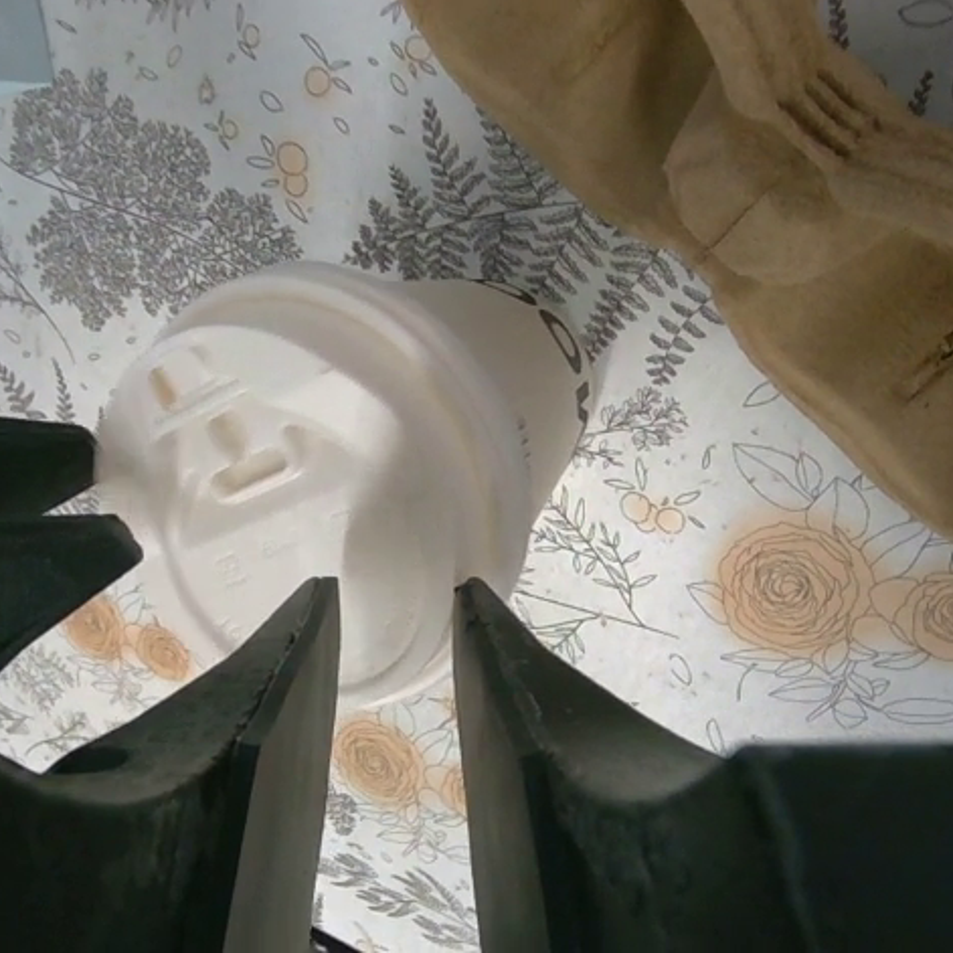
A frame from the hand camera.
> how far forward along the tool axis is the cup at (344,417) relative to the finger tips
0.8 in forward.
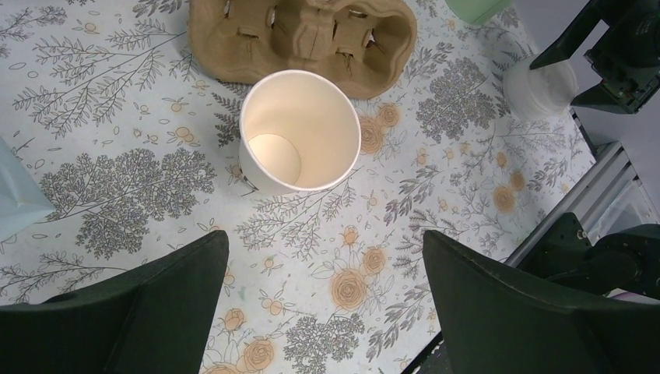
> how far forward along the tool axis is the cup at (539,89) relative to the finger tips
12.4 in forward.
